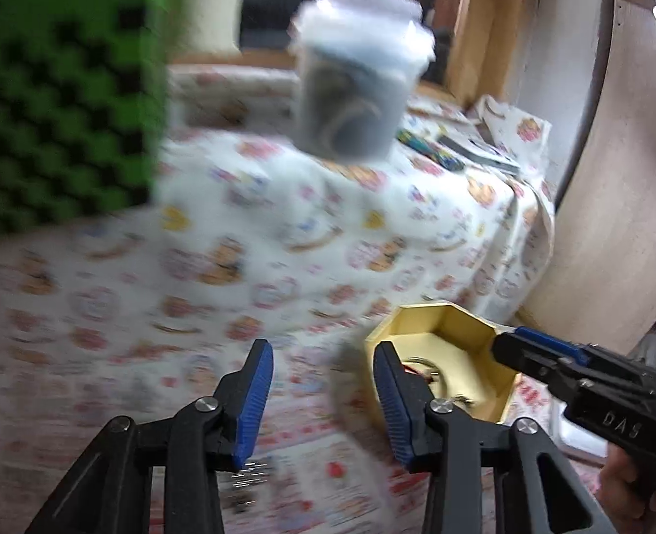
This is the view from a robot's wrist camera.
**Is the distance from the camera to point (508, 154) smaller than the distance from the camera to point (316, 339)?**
no

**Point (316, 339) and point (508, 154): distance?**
31 cm

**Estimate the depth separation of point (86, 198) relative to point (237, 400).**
2 cm

